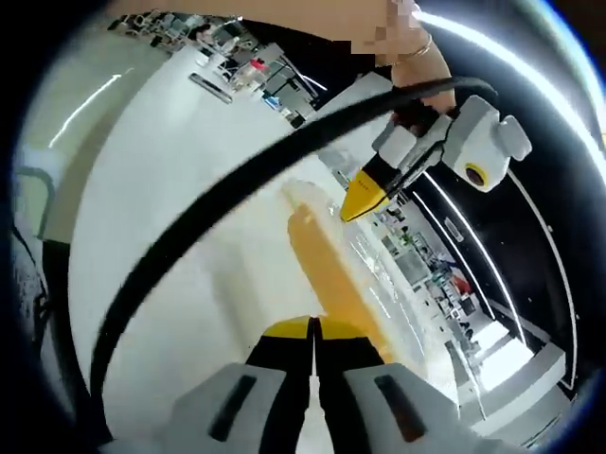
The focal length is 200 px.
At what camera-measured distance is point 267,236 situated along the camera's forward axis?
0.182 m

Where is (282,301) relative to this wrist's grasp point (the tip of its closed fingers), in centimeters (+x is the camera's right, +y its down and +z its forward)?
(-3.4, -0.3, 1.2)

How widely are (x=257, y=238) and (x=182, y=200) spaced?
0.072 m

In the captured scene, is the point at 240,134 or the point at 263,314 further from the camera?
the point at 240,134

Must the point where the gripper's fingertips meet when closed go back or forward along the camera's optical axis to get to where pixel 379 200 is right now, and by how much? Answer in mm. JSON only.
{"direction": "forward", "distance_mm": 56}

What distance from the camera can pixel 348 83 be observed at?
305.3 cm

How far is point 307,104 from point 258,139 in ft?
12.564

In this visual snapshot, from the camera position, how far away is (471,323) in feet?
11.006

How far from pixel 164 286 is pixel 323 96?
4.121 m

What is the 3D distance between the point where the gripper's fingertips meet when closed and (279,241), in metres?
0.093

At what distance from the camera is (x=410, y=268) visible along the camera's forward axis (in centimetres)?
204.4

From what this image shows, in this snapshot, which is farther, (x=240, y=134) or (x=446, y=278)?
(x=446, y=278)

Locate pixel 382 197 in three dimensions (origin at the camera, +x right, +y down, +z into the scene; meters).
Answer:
(0.065, -0.032, 0.183)

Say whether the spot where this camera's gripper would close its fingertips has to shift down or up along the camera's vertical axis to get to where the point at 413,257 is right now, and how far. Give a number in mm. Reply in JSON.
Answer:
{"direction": "down", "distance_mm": 248}

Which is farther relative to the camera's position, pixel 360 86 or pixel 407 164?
pixel 360 86

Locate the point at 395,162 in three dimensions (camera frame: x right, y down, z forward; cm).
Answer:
(7.3, -6.2, 16.3)

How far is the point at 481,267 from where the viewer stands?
11.530 feet

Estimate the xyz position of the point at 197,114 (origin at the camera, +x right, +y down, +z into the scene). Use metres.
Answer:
(-0.167, -0.167, 0.215)

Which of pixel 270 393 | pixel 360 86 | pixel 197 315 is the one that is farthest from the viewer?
pixel 360 86

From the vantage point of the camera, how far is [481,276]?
3.471 meters

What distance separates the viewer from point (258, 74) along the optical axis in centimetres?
61.5

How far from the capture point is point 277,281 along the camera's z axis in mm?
152

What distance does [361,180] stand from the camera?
187mm

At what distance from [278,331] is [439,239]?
17.532ft

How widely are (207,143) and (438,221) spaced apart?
5237mm

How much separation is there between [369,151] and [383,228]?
57.22 inches

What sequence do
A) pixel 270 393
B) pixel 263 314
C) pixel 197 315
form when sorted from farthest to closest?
pixel 263 314, pixel 197 315, pixel 270 393
